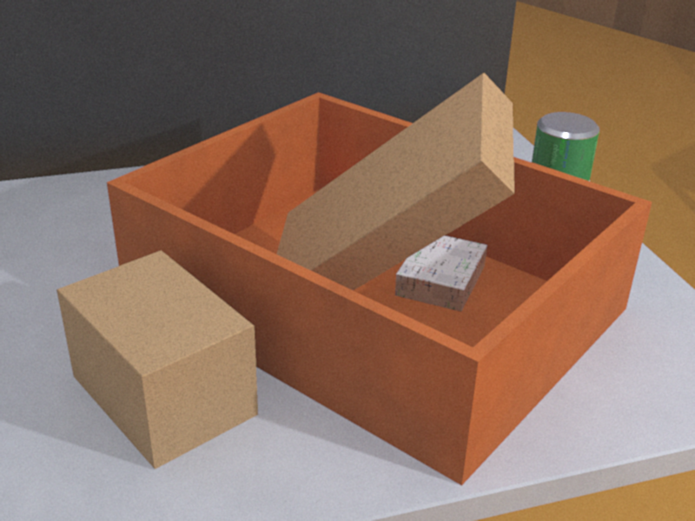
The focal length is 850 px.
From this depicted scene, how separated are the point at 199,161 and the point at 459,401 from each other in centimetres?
39.3

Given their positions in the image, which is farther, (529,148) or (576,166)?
(529,148)

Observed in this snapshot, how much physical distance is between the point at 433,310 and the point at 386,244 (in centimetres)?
13.6

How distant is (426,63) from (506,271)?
416 mm

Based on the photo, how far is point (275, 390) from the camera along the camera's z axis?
0.73 metres

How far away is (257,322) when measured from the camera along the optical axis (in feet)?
2.38

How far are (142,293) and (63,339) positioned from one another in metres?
0.14

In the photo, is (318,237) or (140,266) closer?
(140,266)

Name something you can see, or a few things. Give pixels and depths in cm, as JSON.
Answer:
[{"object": "box", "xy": [160, 355], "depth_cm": 62.0}]

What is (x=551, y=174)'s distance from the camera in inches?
32.30

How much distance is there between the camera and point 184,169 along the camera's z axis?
845 mm

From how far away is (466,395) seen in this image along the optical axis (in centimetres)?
60.0

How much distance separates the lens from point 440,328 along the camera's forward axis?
2.636 ft

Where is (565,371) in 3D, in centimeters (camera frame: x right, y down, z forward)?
(19.1, 9.7, 75.1)

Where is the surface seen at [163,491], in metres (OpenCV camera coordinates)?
(-0.136, 0.171, 0.632)

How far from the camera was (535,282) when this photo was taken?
0.87m

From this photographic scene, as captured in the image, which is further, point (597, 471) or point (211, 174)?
point (211, 174)

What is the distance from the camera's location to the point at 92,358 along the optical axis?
67.6 centimetres
